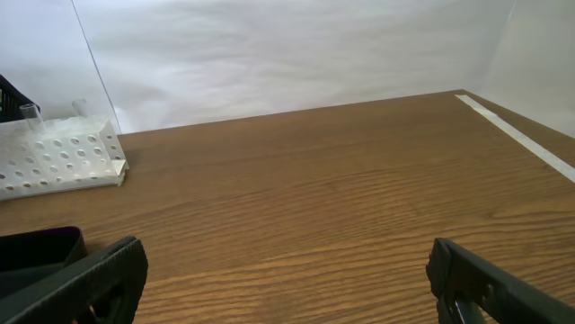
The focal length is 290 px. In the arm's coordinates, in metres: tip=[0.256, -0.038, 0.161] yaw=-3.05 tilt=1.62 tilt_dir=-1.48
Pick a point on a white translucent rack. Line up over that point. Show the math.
White translucent rack: pixel (60, 153)
Spot straight below the gripper: below the picture
Offset right in the picture ~ -0.344 m
Offset up in the picture ~ 0.267 m
Picture right, in the arm's axes = (cos(yaw), sin(yaw)) = (cos(-3.05), sin(-3.05)) = (-0.996, -0.091)
Picture up, in the arm's axes = (-sin(yaw), cos(yaw)) = (0.091, -0.996)
Move = offset right * picture right + offset up * picture up = -0.344 * (-0.996, -0.091) + 0.267 * (0.091, -0.996) = (0.367, -0.235) m
Goal = tip + move = (0.256, -0.038) + (0.367, -0.235) = (0.623, -0.273) m
Distance to move = sqrt(0.367**2 + (-0.235)**2) = 0.436 m
Lined up already (within 0.02 m)? 0.436 >= 0.02, so no
